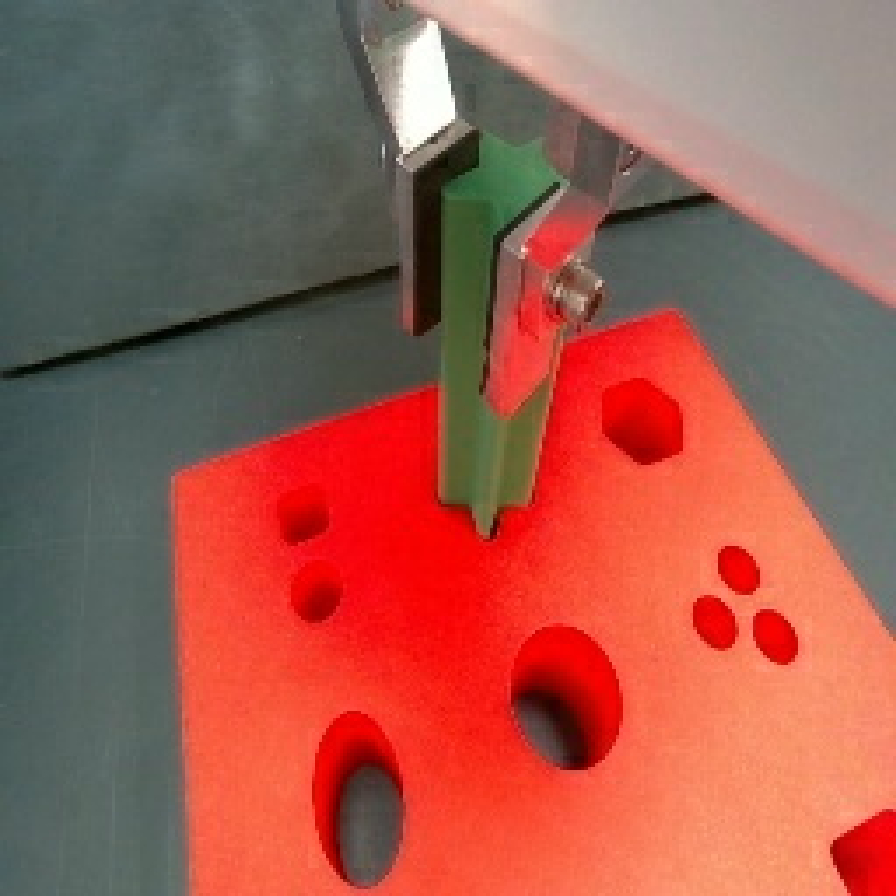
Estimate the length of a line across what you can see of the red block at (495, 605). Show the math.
Real size ~ 24.1 cm
Edge pixels: (180, 605), (866, 605)
Size in the image = 866 - 180 = 686 px
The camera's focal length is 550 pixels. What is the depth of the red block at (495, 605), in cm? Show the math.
Distance = focal length * real size / size in the image = 550 * 24.1 / 686 = 19.3 cm
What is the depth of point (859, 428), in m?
0.29
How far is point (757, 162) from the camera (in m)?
0.07
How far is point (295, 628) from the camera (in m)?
0.19
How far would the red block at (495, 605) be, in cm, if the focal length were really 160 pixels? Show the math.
Distance = focal length * real size / size in the image = 160 * 24.1 / 686 = 5.6 cm
